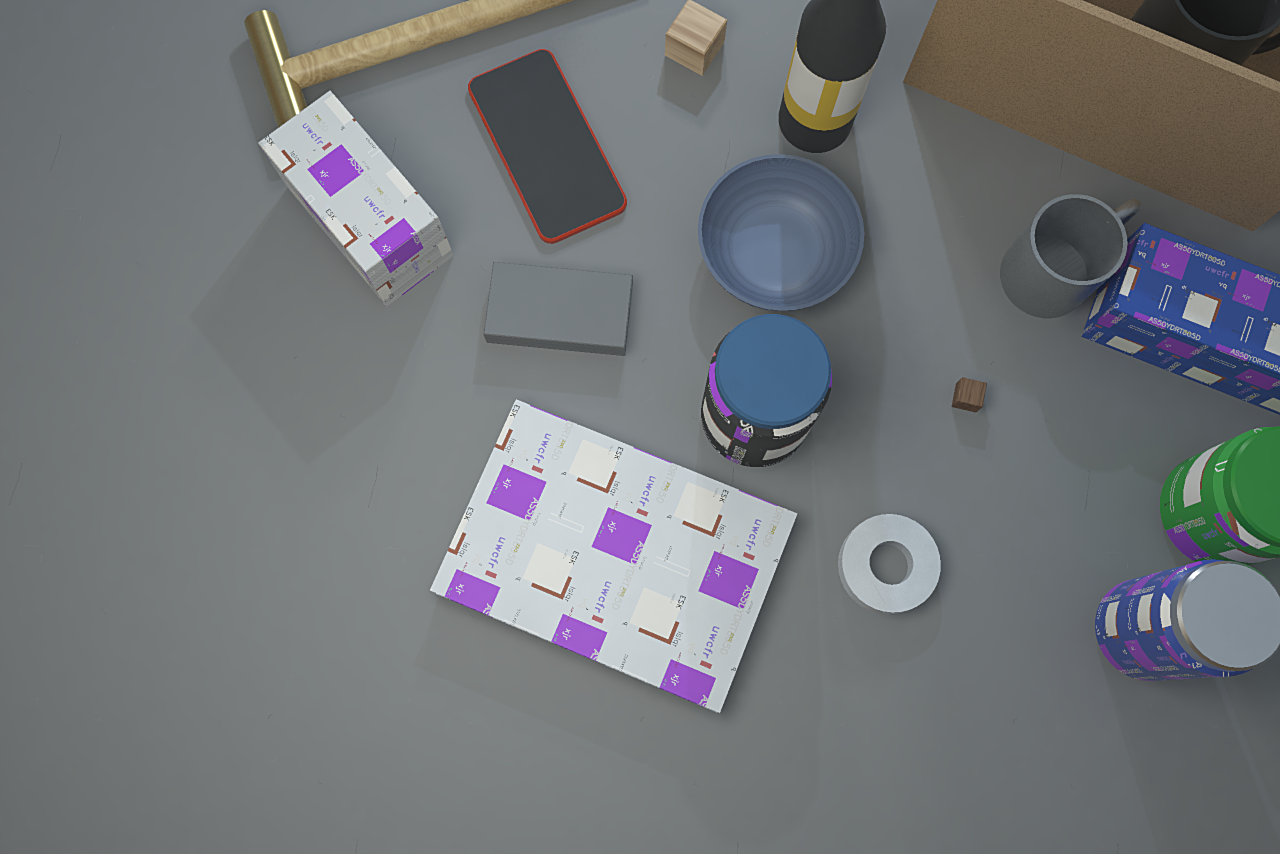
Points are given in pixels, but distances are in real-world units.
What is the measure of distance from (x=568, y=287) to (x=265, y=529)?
290mm

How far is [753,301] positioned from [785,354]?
118 millimetres

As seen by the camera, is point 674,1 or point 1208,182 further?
point 674,1

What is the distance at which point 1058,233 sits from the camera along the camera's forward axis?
37.89 inches

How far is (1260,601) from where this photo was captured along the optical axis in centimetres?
77.0

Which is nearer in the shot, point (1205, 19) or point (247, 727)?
point (247, 727)

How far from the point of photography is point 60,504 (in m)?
0.92

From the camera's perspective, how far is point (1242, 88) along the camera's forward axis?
2.722ft

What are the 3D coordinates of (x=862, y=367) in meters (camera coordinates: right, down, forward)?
(0.171, -0.046, 0.950)

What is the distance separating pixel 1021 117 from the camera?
97.5cm

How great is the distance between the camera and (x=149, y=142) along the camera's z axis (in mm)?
990

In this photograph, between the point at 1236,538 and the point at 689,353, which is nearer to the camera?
the point at 1236,538

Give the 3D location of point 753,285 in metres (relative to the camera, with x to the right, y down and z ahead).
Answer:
(0.088, -0.110, 0.958)

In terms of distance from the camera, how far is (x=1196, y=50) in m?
0.82

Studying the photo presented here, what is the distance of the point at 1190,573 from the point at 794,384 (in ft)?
0.91

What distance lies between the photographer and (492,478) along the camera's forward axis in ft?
2.96

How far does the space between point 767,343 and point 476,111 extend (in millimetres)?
346
